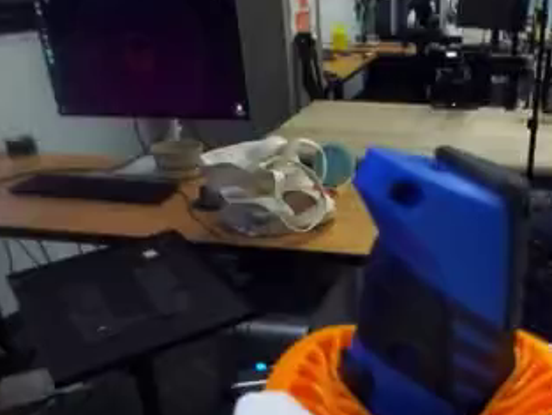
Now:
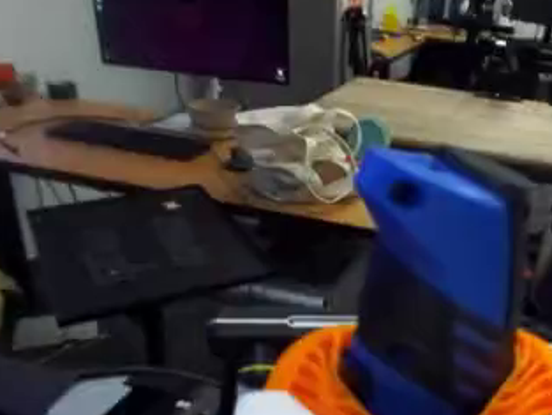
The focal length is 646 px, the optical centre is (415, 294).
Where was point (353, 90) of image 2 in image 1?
[311, 114]
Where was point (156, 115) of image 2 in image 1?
[119, 162]
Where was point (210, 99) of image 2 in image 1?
[172, 140]
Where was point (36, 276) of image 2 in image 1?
[13, 334]
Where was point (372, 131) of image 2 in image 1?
[337, 156]
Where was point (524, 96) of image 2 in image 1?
[480, 103]
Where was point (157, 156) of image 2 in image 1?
[126, 203]
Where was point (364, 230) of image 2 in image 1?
[341, 255]
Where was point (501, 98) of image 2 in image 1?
[458, 107]
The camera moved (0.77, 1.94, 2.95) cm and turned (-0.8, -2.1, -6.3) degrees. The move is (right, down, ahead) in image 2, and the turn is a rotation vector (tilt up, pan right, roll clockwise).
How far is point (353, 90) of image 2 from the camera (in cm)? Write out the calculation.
Match in image 1: (311, 114)
Lens distortion: small
With the camera's turn undone = (311, 114) rotated by (0.8, 2.1, 6.3) degrees = (356, 96)
Parallax in y = 96 − 90 = 6 px, too small to triangulate
Estimated depth ≈ 260.0 cm
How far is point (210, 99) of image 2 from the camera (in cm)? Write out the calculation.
Match in image 1: (172, 140)
Lens distortion: small
With the camera's turn undone = (172, 140) rotated by (0.8, 2.1, 6.3) degrees = (216, 108)
Parallax in y = 108 − 99 = 9 px, too small to triangulate
Estimated depth ≈ 179.0 cm
